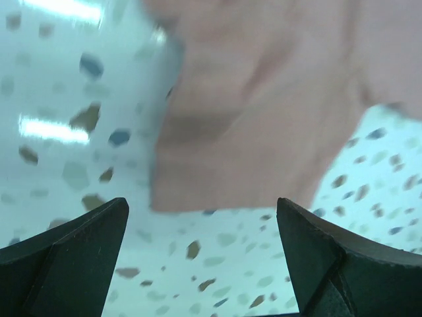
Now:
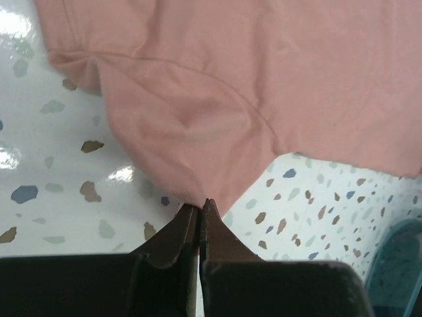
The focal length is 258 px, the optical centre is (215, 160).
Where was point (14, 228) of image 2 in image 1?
[111, 169]
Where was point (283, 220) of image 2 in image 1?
[366, 186]
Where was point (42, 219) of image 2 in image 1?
[133, 163]
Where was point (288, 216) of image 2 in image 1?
[371, 182]
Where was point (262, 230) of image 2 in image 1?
[340, 195]
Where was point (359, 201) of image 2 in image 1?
out of view
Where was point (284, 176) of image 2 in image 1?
[370, 136]
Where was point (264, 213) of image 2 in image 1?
[344, 176]
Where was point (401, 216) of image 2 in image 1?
out of view
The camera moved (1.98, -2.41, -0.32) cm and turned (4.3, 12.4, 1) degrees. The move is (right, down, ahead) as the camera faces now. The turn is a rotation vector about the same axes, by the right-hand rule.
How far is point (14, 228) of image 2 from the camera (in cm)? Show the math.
Same point in image 1: (111, 169)
Lens distortion: small
With the camera's turn undone = (111, 169) rotated by (-4.3, -12.4, -1) degrees = (38, 193)
Shift in y = 193 − 228 = -35 px
Pixels from centre = 193 − 160 = 33 px
Depth = (focal length × move down − pixels from centre × move ahead) ÷ shift = (258 × (-2.41) − 33 × (-0.32)) ÷ (-35) = (-621.78 − (-10.56)) ÷ (-35) = -611.22 ÷ (-35) = 17.5 cm
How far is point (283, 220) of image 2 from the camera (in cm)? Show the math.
Same point in image 1: (366, 186)
Lens distortion: small
With the camera's turn undone = (366, 186) rotated by (-4.3, -12.4, -1) degrees = (300, 200)
Shift in y = 200 − 220 = -20 px
Pixels from centre = 200 − 160 = 40 px
Depth = (focal length × move down − pixels from centre × move ahead) ÷ shift = (258 × (-2.41) − 40 × (-0.32)) ÷ (-20) = (-621.78 − (-12.8)) ÷ (-20) = -608.98 ÷ (-20) = 30.4 cm
